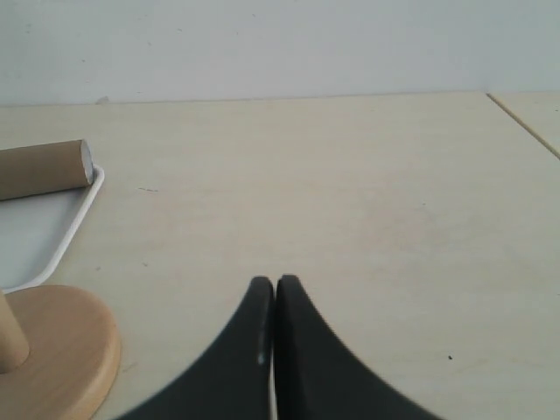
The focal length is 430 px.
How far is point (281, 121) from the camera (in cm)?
60.0
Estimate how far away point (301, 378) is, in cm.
7.1
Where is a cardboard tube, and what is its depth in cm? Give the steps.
Location: (55, 166)
Edges: (41, 145), (48, 192)
Size in pixels = sqrt((48 - 41)^2 + (192 - 145)^2) = 48 px
True size: about 4.8 cm
Distance = focal length * true size / size in pixels = 430 * 4.8 / 48 = 43.0 cm
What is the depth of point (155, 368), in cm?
28.8
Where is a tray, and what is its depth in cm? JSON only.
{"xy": [39, 225], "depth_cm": 41.6}
